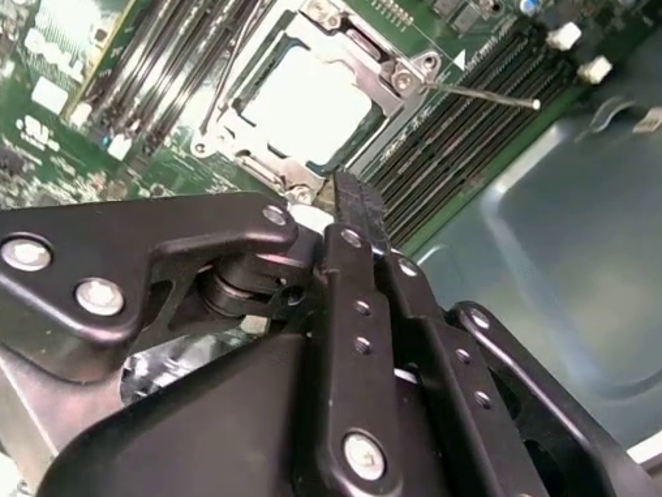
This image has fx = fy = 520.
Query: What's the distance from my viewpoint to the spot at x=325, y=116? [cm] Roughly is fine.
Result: ~22 cm
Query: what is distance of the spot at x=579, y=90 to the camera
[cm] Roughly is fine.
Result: ~23 cm
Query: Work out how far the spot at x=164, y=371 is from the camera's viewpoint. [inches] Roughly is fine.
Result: ~13 in
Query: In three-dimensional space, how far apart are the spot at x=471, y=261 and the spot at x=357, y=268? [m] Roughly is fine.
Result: ~0.14 m
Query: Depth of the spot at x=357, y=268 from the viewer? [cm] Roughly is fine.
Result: ~11 cm
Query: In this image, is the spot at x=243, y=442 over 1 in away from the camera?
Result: yes
